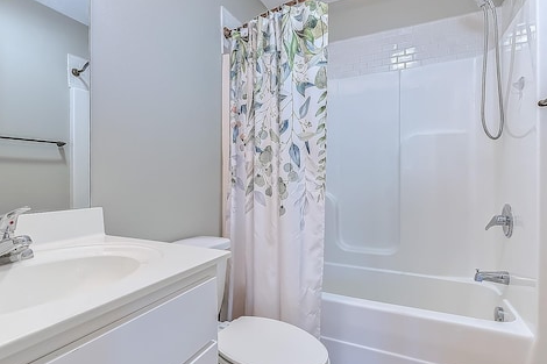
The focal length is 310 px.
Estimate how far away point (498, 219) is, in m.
1.557
